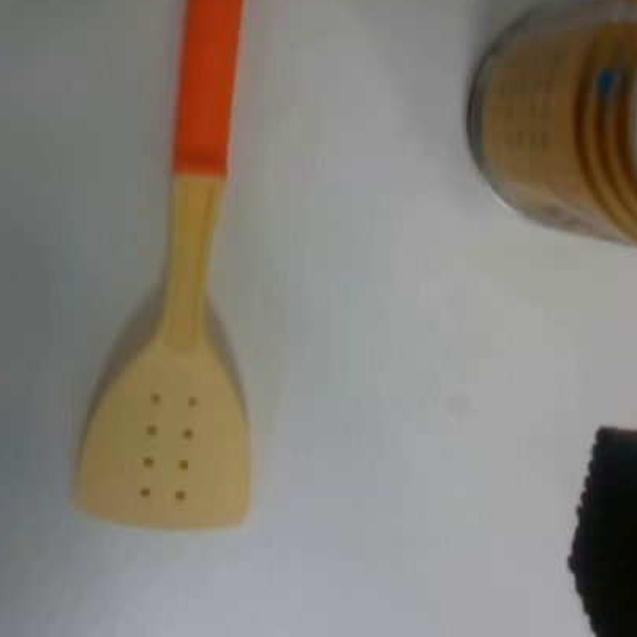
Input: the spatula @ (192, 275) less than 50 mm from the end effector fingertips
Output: nope
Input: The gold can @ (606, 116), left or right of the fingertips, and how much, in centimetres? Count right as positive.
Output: 7.6
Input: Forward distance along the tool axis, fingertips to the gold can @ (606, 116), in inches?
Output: 2.9
